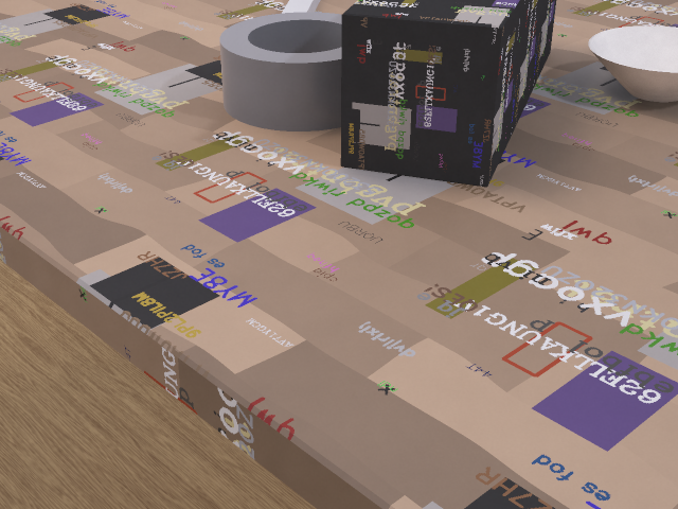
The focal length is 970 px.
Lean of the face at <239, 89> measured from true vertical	0°
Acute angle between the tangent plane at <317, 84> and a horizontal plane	90°
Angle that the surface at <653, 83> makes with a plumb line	44°
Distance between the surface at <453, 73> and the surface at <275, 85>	13.8 cm
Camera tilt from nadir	60°
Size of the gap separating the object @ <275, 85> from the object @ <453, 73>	0.5 cm
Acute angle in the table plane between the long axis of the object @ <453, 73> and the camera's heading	18°
